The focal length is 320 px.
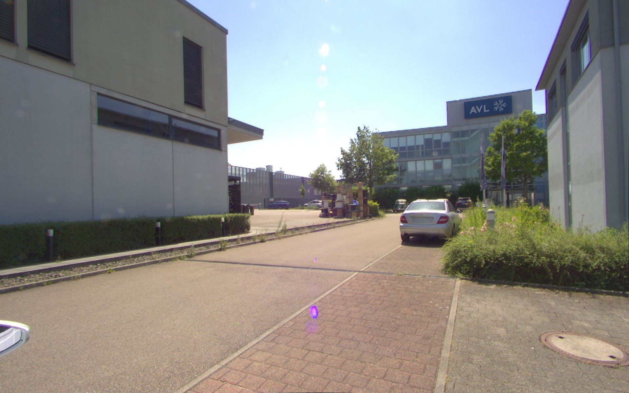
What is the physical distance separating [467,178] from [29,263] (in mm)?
42349

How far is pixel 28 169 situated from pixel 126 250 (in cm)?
306

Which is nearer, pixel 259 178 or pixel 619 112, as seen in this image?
pixel 619 112

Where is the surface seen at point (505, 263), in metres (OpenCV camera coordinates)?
(3.36, 1.03, 5.67)

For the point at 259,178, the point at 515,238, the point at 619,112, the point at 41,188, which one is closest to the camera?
the point at 515,238

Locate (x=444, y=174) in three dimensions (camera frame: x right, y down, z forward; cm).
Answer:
(1828, -383, 4548)

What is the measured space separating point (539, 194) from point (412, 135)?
17631mm

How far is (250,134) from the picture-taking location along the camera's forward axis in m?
16.8

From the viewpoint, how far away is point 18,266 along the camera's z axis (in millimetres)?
6905

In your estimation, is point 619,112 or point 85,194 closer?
point 85,194

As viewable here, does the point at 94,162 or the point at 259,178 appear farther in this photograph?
the point at 259,178

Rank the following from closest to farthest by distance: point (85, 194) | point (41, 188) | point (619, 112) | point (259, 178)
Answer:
point (41, 188), point (85, 194), point (619, 112), point (259, 178)

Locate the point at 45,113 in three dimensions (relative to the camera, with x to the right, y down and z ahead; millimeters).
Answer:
(-7232, -2301, 8616)

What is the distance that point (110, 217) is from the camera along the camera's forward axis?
9.01 m

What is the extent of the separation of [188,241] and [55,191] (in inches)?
154

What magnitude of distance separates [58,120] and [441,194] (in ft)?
132

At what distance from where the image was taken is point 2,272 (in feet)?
20.2

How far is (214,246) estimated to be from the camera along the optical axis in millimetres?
10638

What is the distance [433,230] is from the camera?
10262mm

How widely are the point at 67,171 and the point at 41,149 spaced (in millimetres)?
797

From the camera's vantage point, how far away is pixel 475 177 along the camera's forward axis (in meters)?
45.4

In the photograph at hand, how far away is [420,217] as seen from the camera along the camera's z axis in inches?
416

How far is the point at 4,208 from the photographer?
782 centimetres
